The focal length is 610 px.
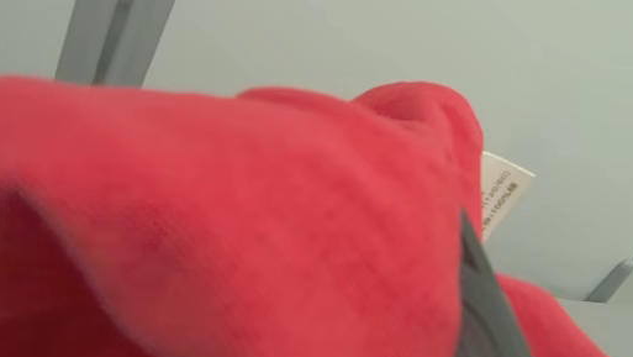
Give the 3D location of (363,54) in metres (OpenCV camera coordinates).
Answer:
(0.055, -0.143, 0.688)

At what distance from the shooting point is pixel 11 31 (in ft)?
1.892

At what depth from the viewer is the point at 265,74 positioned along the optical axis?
0.670 meters

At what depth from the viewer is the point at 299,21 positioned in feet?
2.111

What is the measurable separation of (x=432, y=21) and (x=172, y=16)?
29.0cm

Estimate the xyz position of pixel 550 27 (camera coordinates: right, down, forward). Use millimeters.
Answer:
(298, -191, 733)

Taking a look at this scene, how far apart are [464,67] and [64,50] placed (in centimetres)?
45.2

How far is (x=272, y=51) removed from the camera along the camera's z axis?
2.157ft

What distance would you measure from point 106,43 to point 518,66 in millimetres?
495

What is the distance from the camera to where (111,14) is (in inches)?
23.30

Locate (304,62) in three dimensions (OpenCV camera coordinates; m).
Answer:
(-0.013, -0.131, 0.677)

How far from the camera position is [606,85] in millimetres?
827

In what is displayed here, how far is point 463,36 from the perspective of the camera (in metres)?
0.707

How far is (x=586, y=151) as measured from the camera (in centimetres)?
91.1

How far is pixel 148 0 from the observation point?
0.590m
